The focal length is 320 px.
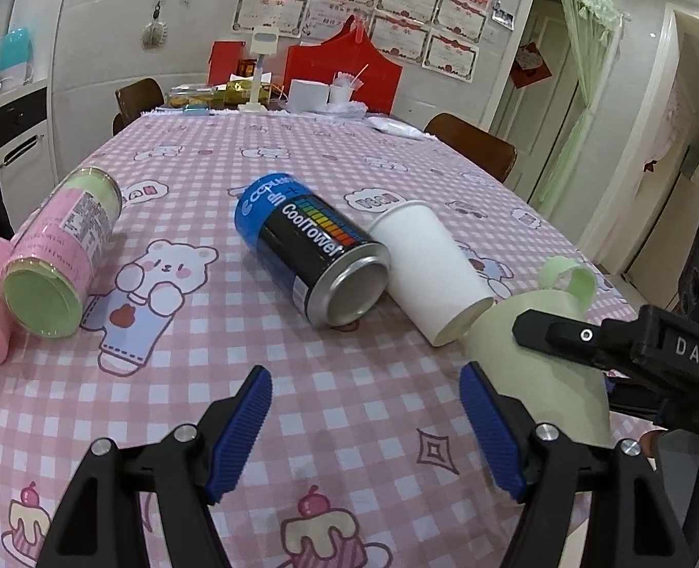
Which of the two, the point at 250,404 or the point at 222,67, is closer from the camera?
the point at 250,404

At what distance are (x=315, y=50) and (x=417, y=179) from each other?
0.755 m

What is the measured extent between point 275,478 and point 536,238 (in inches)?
19.01

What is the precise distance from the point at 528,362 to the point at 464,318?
6.8 centimetres

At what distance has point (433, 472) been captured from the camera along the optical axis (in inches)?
5.60

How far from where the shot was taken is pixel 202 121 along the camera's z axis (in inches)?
21.98

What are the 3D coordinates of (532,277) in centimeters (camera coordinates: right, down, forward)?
(21.7, -0.9, 33.3)

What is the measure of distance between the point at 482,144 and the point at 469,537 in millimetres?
1000

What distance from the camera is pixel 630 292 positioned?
7.489ft

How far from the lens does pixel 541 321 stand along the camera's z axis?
125mm

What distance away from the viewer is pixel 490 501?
0.130 m

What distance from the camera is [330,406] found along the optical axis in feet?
0.539

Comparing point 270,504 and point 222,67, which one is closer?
point 270,504

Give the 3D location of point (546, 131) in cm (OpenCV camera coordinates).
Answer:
(139.3, -110.1, 175.5)

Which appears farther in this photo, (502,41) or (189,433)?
(502,41)

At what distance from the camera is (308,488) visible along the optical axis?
0.412 ft

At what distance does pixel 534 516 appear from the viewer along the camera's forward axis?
41 millimetres

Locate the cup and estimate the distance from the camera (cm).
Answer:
(536, 380), 12.0 cm
